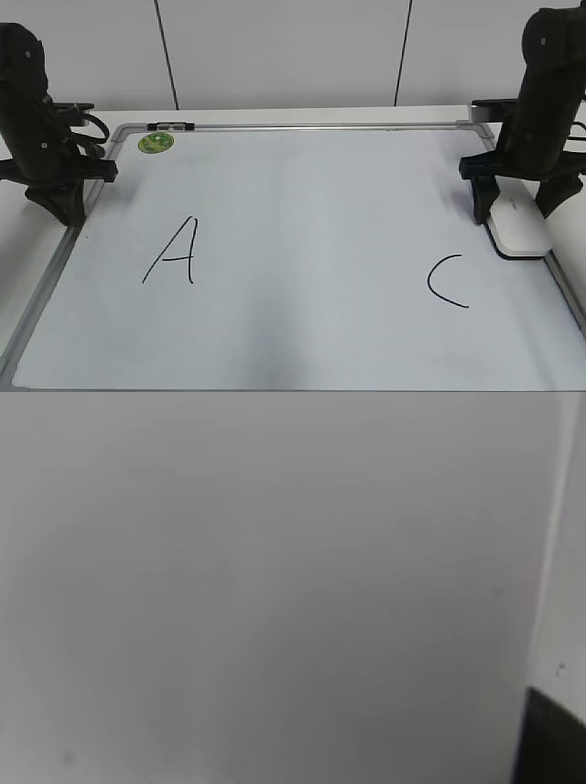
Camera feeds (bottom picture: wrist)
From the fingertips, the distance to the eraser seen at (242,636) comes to 3 centimeters.
